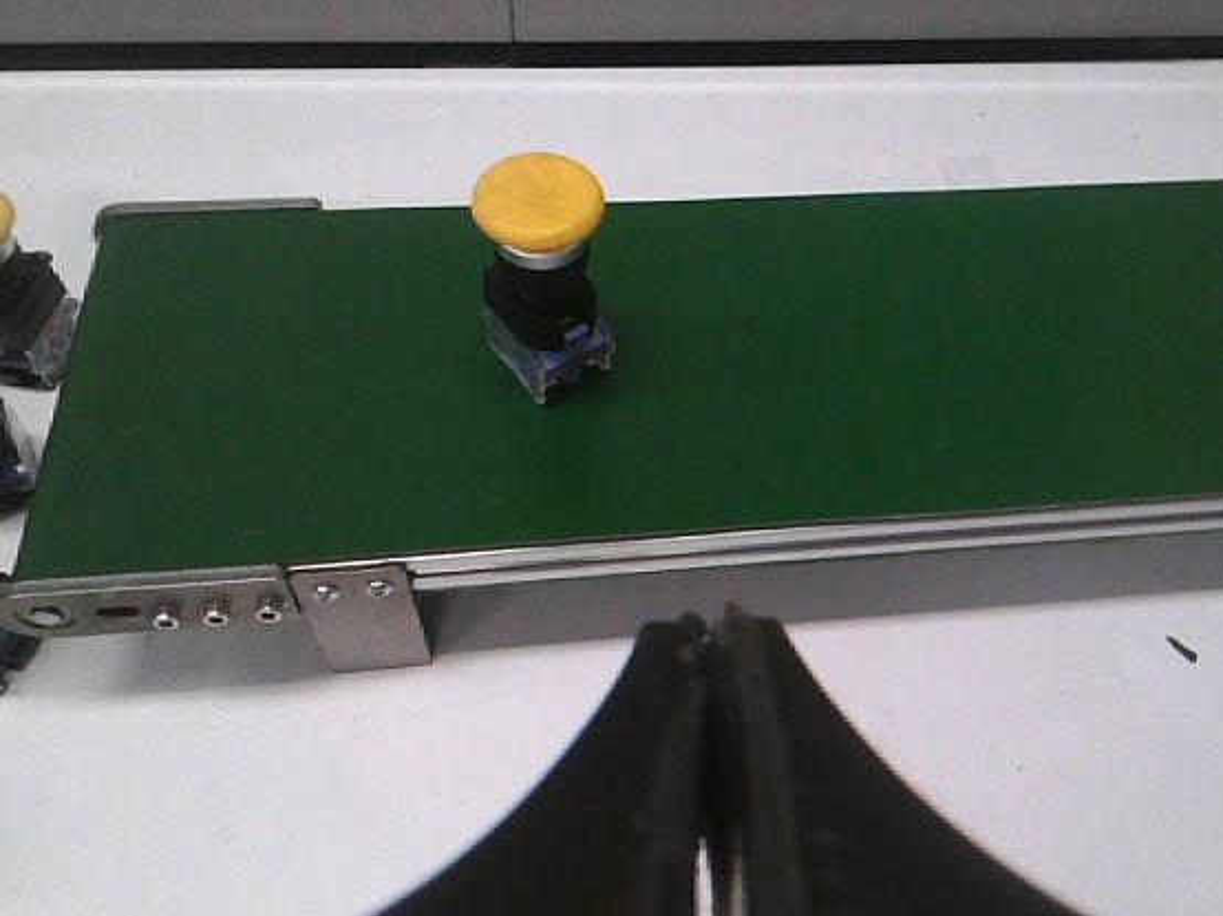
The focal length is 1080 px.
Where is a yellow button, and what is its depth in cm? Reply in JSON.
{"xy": [537, 204], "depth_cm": 30.2}
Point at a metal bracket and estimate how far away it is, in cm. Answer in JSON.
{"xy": [360, 608], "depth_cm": 33.7}
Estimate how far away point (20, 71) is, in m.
0.531
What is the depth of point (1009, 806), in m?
0.365
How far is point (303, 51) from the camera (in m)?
0.548
